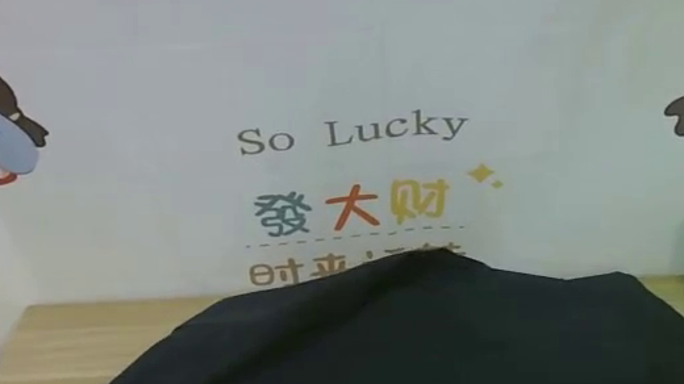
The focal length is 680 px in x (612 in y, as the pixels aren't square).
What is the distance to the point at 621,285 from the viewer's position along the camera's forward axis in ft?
2.33

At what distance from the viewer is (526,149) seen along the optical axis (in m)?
0.65

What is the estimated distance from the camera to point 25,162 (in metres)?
0.66

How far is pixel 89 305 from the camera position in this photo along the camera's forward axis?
2.582 ft

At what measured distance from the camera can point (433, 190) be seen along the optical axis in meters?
0.70

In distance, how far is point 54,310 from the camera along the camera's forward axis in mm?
781

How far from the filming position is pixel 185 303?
0.80 meters

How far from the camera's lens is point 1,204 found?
27.28 inches

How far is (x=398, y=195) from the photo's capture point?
0.70 m

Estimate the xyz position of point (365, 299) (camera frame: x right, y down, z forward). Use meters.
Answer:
(0.025, 0.124, 0.700)
